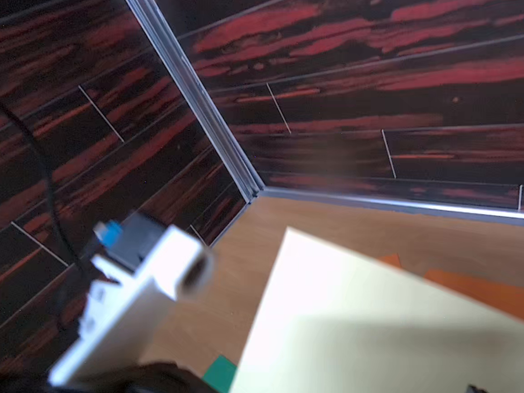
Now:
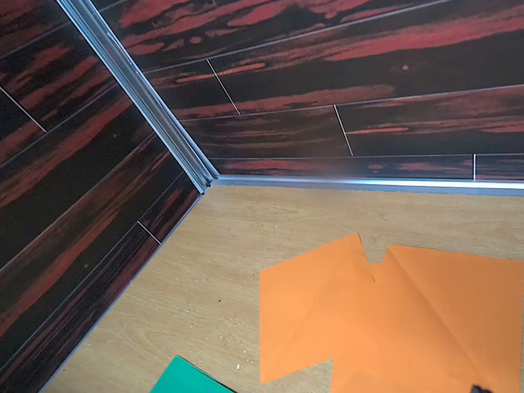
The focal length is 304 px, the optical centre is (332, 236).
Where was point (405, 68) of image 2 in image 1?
[455, 100]
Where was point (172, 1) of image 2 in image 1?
[242, 32]
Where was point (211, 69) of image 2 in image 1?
[269, 92]
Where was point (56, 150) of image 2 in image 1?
[130, 158]
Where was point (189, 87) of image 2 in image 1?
[247, 106]
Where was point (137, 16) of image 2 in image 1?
[209, 44]
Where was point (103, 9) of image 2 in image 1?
[181, 37]
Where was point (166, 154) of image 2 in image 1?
[220, 165]
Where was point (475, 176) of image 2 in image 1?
[520, 207]
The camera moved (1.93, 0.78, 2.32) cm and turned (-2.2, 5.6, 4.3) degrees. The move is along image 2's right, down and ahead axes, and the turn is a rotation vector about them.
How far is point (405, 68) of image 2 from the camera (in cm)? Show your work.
Same point in image 1: (455, 100)
Lens distortion: small, but non-square pixels can throw off triangulation
Estimated depth ≈ 44.1 cm
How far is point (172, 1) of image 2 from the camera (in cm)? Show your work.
Same point in image 1: (242, 32)
Lens distortion: small, but non-square pixels can throw off triangulation
Estimated depth ≈ 50.6 cm
